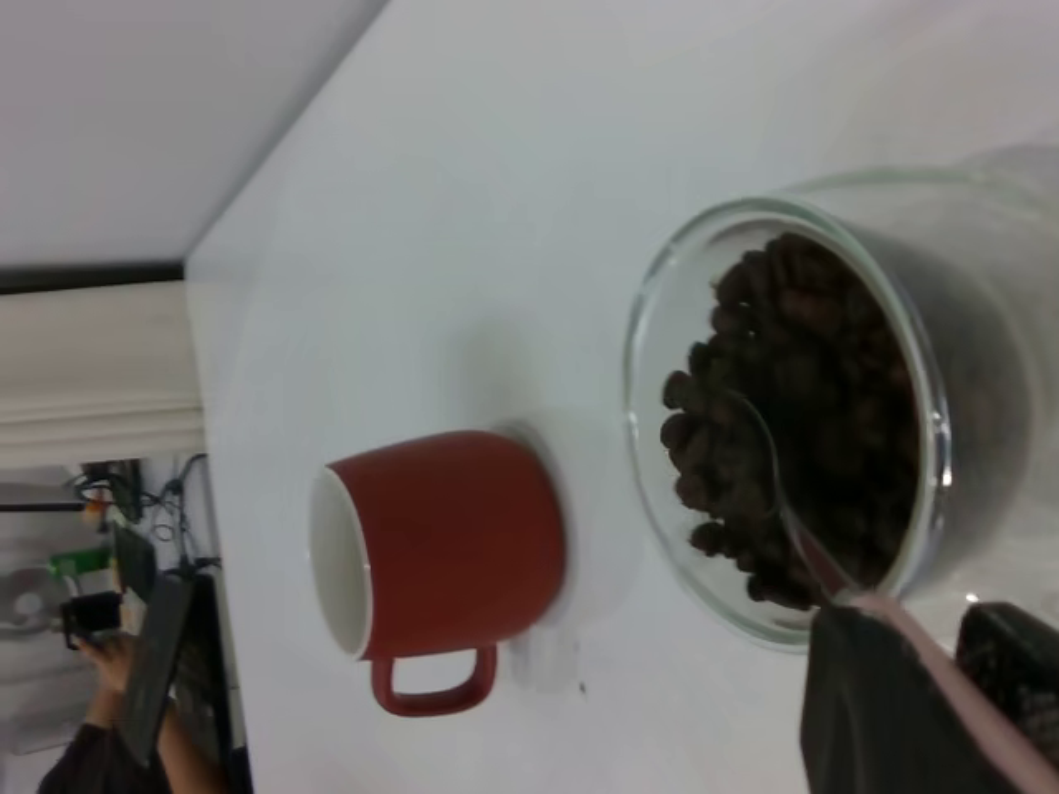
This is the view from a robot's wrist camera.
**Give the depth of the red cup relative to the camera.**
15.2 inches

**Is the width of the red cup above 2 inches? (yes/no)**
Yes

